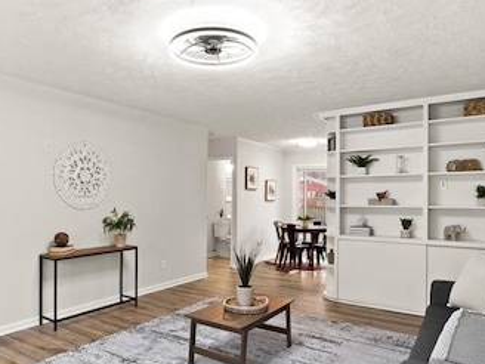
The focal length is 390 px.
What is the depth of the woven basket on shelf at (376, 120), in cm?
488.3
